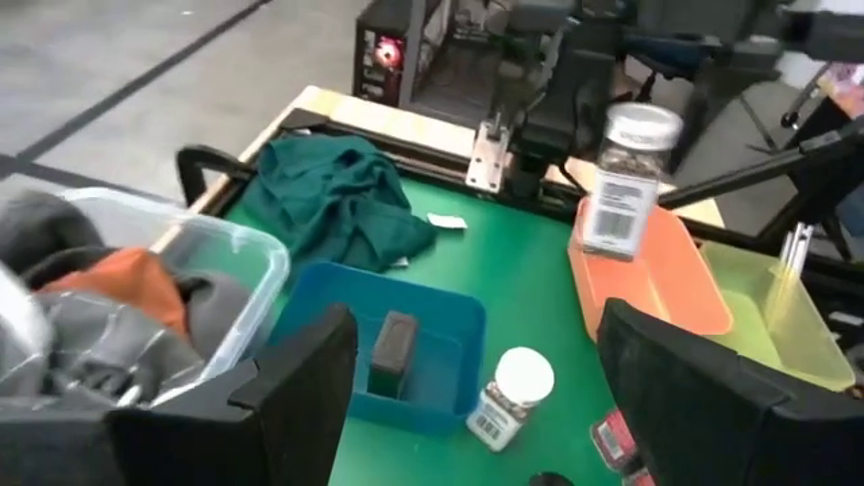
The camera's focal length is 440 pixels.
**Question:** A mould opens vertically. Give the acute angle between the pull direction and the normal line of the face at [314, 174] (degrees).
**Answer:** 15 deg

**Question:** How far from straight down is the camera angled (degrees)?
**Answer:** 45 deg

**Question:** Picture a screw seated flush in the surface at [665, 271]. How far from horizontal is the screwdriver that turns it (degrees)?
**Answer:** 5 deg

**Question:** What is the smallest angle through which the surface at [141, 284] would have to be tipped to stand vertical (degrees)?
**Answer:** 60 deg

